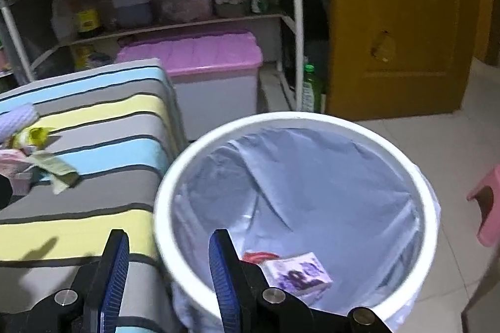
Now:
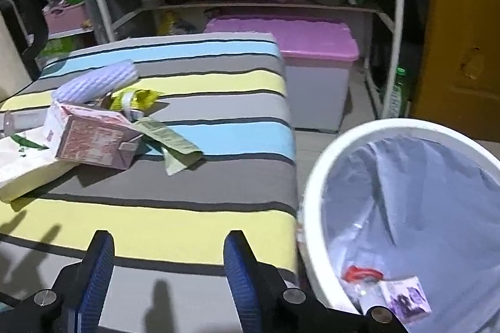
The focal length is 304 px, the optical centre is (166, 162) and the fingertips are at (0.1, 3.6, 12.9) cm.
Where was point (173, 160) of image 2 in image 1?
[58, 182]
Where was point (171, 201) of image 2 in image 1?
[57, 214]
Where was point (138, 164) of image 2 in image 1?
[34, 189]
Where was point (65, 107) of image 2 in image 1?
out of view
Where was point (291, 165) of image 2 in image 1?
[152, 172]
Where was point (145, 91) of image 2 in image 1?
[38, 128]
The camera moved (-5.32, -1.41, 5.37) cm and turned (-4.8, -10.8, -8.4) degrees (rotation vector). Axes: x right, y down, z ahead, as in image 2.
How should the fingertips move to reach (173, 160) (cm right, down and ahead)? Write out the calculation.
Same point in image 1: (58, 182)
Lens distortion: too large to triangulate
Depth: about 23.5 cm
Right of the camera = (x - centre x) * depth / focal length = (173 - 166) * 23.5 / 304 = 0.5 cm
Down from the camera = (y - centre y) * depth / focal length = (160 - 162) * 23.5 / 304 = -0.2 cm
From the fingertips = (right, down, depth) - fingertips = (0.5, -0.2, 23.5) - (0.1, 3.6, 12.9) = (0.4, -3.8, 10.6) cm
Would closing now pinch that exact spot? no
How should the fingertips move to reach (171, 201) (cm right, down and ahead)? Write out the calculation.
Same point in image 1: (57, 214)
Lens distortion: too large to triangulate
Depth: about 20.8 cm
Right of the camera = (x - centre x) * depth / focal length = (171 - 166) * 20.8 / 304 = 0.3 cm
Down from the camera = (y - centre y) * depth / focal length = (201 - 162) * 20.8 / 304 = 2.7 cm
From the fingertips = (right, down, depth) - fingertips = (0.3, 2.7, 20.8) - (0.1, 3.6, 12.9) = (0.2, -0.9, 7.9) cm
Would closing now pinch that exact spot? no
